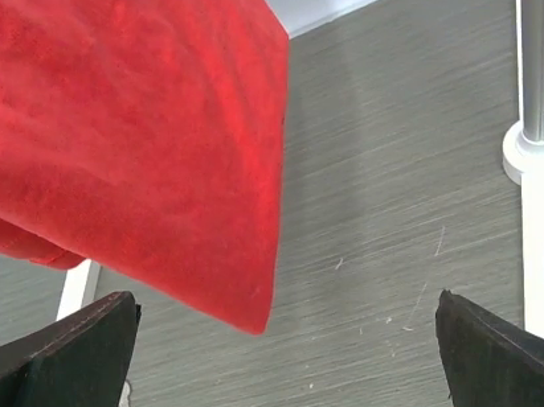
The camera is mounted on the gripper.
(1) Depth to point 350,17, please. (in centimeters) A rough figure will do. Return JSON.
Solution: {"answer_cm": 61}
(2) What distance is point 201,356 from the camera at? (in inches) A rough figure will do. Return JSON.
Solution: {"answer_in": 19}
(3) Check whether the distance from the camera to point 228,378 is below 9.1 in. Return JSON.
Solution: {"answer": false}
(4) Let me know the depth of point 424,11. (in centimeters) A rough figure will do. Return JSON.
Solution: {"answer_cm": 57}
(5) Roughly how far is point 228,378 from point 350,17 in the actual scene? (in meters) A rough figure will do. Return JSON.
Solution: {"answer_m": 0.42}
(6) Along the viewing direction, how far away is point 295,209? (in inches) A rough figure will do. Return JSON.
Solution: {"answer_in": 21}
